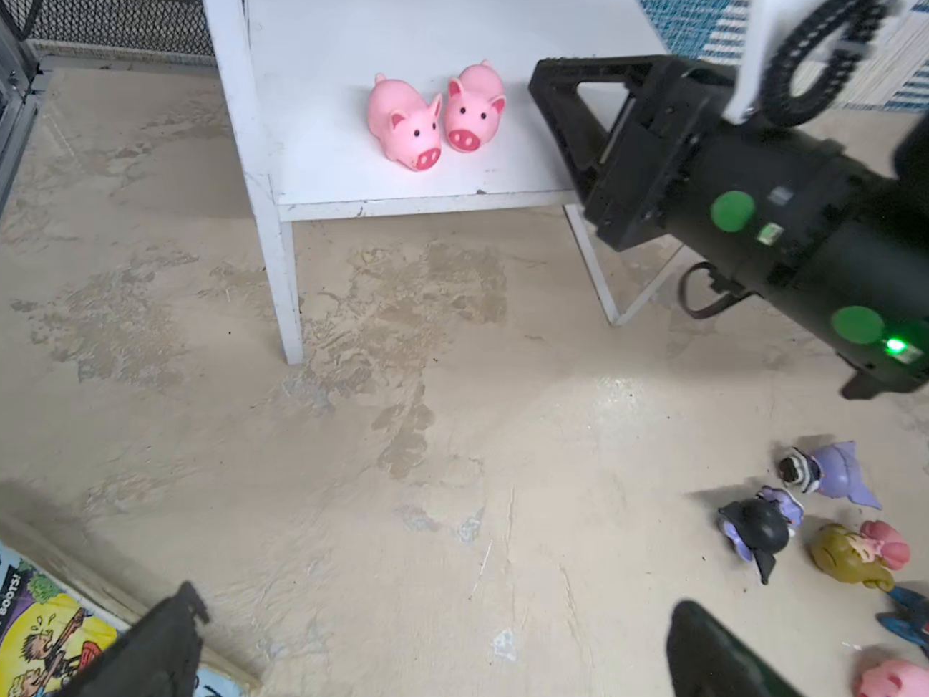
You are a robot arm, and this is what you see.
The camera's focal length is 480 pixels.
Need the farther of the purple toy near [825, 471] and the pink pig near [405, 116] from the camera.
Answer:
purple toy
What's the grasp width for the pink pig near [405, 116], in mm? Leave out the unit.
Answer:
42
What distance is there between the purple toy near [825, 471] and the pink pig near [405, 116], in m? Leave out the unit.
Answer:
0.396
